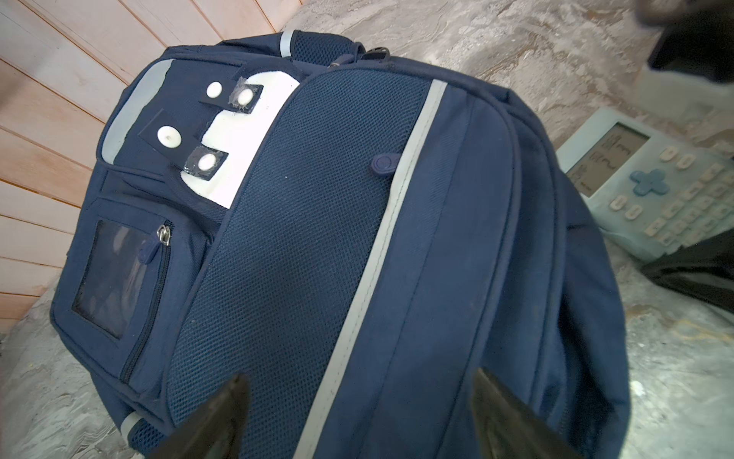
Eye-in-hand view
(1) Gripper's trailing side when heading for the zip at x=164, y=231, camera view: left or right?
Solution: right
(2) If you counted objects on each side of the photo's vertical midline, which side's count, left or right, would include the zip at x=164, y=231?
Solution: left
